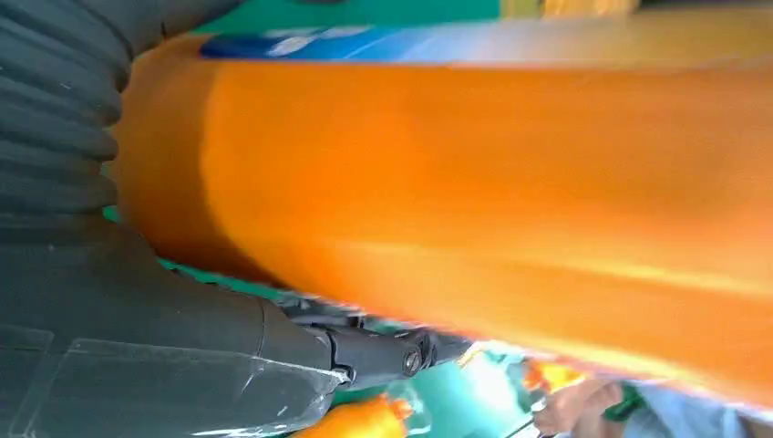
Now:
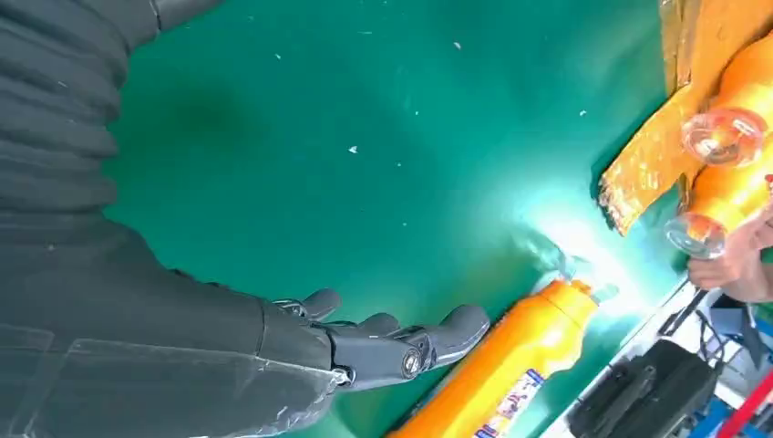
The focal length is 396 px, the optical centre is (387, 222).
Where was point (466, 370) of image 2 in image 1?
out of view
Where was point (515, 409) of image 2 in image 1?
out of view
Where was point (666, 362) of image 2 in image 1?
out of view
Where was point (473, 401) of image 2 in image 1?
out of view
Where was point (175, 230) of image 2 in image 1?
out of view
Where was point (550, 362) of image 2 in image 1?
out of view
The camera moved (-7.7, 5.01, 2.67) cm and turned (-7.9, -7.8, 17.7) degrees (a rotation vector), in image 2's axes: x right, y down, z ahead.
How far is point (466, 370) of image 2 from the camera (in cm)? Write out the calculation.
Match in image 1: out of view, so can't triangulate
Depth ~ 38.2 cm
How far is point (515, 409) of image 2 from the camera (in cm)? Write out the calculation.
Match in image 1: out of view, so can't triangulate
Depth ~ 37.3 cm
